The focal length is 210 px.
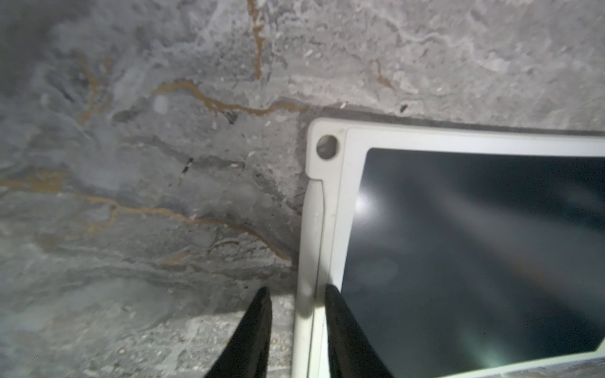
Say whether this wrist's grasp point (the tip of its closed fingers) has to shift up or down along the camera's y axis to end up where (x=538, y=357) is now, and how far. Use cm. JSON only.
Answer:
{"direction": "down", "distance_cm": 5.4}

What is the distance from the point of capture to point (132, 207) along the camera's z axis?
7.0 centimetres

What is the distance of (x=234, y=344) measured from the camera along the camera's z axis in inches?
2.53

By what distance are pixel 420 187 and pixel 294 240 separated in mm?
51

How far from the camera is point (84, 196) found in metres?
0.066

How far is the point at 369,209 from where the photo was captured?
0.079 m

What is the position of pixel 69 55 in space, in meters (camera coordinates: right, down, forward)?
(-0.059, -0.030, 0.054)

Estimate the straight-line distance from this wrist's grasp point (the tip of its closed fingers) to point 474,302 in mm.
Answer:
86

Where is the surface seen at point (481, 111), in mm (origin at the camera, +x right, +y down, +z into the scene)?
(68, -24, 79)

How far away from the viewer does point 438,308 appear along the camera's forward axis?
0.332 ft

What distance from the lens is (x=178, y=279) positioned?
0.081 metres

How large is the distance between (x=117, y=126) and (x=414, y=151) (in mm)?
94

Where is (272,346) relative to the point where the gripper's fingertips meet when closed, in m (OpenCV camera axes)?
(-0.012, 0.020, 0.000)

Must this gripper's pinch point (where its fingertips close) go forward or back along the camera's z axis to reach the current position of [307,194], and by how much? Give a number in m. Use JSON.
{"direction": "back", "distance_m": 0.021}

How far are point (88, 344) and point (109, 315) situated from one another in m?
0.016

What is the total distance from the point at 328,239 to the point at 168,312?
7.0 centimetres

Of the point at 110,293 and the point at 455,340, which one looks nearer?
the point at 110,293

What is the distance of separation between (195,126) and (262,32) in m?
0.032

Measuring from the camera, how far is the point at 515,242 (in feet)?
0.314

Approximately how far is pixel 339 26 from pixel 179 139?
5.8cm

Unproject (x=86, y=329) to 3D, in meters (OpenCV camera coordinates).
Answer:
(-0.082, 0.054, 0.081)

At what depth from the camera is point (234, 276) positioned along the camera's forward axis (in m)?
0.083

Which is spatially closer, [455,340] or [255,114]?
[255,114]

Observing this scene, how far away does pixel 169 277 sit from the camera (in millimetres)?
80

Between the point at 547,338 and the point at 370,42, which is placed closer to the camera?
the point at 370,42
